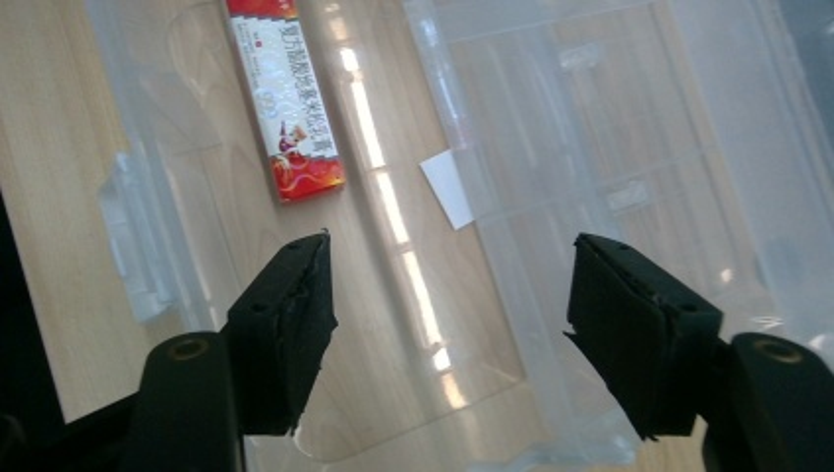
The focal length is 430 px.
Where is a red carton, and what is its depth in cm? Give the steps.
Position in the image: (305, 162)
Edge pixels: (254, 102), (318, 84)
Size in the image = √((318 - 254)² + (102 - 84)²) = 66 px
Physical size ≈ 3.9 cm
Depth = focal length × physical size / size in the image = 430 × 3.9 / 66 = 25.4 cm
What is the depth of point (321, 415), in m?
0.267
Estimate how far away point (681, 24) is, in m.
0.356
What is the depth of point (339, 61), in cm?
29.1
